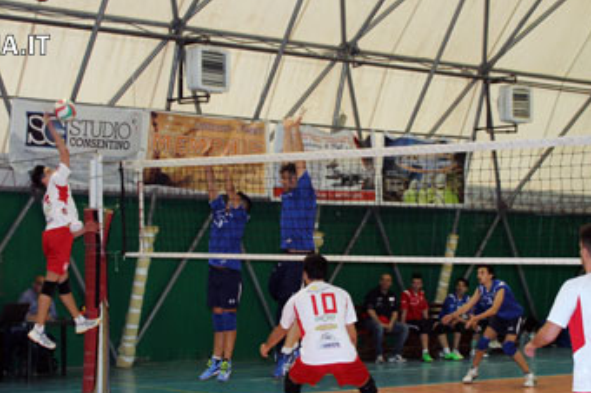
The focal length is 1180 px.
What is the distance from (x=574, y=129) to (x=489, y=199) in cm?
269

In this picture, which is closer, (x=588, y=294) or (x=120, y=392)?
(x=588, y=294)

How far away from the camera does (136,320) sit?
18.9 m

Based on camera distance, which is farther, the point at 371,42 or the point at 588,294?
the point at 371,42

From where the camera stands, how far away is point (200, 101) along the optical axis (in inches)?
770

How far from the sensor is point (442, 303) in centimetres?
2260

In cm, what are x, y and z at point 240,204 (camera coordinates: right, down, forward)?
(-70, 10, 1517)

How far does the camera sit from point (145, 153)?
18777 mm

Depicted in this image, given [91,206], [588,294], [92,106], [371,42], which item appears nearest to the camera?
[588,294]

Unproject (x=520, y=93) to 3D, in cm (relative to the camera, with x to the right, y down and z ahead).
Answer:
(434, -199, 2261)

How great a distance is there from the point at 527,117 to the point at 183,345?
26.3 ft

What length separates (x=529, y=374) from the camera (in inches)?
620

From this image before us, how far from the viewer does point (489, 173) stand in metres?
24.0

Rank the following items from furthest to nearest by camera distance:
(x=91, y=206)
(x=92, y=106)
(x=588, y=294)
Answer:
(x=92, y=106) → (x=91, y=206) → (x=588, y=294)

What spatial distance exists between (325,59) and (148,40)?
3.44 meters

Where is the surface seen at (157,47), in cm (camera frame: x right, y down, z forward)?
(-226, -243, 1934)

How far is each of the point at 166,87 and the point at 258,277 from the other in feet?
12.5

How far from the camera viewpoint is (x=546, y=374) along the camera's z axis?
18.0 m

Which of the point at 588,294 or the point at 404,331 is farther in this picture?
the point at 404,331

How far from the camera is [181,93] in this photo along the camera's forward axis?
19019 millimetres

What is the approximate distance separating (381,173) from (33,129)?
22.3 feet

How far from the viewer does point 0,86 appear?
703 inches

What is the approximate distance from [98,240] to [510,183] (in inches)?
491
